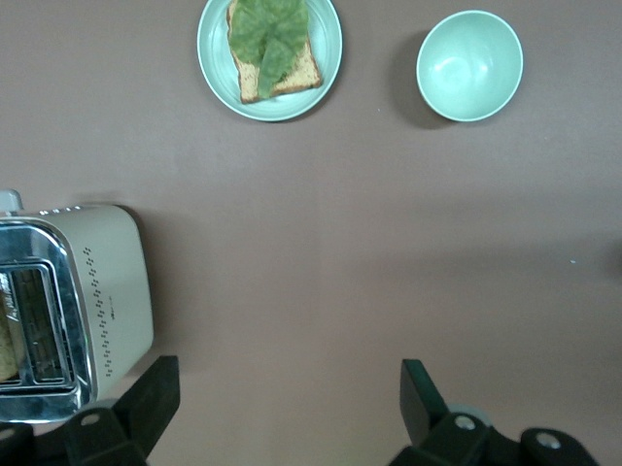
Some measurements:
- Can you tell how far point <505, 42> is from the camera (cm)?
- About 48.0 centimetres.
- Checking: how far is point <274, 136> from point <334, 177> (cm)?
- That's roughly 10.7 centimetres.
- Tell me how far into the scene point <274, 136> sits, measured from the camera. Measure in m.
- Somewhere near 0.554 metres.
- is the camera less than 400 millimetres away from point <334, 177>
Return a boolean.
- false
